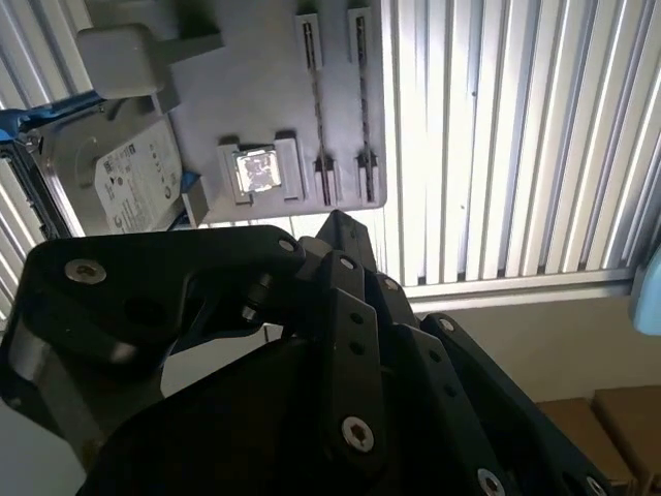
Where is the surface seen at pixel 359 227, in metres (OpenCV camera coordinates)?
(0.011, -0.007, 0.155)

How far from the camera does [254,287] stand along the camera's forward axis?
0.106m

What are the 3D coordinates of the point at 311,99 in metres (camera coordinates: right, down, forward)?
(-0.014, -0.115, 0.317)

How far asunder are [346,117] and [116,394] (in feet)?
0.955

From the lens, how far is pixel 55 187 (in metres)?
0.203

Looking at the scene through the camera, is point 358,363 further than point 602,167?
No

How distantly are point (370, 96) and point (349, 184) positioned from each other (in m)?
0.074

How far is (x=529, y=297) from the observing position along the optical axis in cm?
42.1

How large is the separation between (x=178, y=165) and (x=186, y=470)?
311mm

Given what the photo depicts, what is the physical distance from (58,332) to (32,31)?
345 millimetres

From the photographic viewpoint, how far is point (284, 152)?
33.3 cm

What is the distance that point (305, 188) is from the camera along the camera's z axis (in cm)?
35.2

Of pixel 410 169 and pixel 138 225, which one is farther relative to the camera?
pixel 410 169

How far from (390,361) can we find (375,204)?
270 millimetres

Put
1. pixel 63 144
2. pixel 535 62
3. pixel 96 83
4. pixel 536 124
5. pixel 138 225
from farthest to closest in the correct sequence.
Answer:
1. pixel 536 124
2. pixel 535 62
3. pixel 138 225
4. pixel 63 144
5. pixel 96 83

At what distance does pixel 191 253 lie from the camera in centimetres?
9.4

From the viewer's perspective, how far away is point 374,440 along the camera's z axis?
63 millimetres

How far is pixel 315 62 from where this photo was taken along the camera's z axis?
29.2 cm

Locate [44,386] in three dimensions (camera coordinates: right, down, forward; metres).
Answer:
(-0.048, 0.023, 0.068)

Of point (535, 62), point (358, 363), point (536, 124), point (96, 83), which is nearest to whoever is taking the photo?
point (358, 363)

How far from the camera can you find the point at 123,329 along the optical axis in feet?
0.219

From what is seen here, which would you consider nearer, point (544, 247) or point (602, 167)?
point (602, 167)

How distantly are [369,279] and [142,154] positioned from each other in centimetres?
22.1
